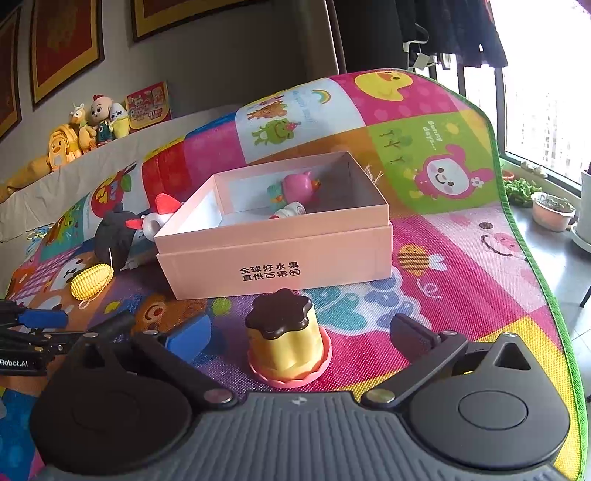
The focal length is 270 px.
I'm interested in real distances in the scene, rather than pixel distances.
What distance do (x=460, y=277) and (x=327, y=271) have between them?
12.2 cm

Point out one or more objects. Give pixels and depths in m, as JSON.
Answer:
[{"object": "pudding toy", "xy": [286, 340], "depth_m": 0.146}, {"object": "pink toy", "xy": [299, 185], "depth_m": 0.357}]

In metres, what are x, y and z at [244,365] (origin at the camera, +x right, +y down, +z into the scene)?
(-0.038, 0.079, 0.174)

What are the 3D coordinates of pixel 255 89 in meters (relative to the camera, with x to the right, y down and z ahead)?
(-0.198, -0.722, 1.093)

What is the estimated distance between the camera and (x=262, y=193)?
0.388m

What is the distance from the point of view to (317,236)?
0.684 feet

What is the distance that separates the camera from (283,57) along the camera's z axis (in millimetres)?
1029

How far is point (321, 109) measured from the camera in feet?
1.376

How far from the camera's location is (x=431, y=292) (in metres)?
0.208

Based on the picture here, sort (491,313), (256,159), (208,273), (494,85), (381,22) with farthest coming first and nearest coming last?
(494,85) → (381,22) → (256,159) → (208,273) → (491,313)

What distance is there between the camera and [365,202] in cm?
29.5

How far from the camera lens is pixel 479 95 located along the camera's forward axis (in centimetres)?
210.4

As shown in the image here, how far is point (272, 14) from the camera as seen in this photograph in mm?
923

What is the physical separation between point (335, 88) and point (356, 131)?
0.373 ft

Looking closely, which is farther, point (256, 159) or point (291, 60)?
point (291, 60)

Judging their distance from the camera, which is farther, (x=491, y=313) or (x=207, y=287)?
(x=207, y=287)

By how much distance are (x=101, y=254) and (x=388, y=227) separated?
0.340 m

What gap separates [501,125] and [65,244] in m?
3.004
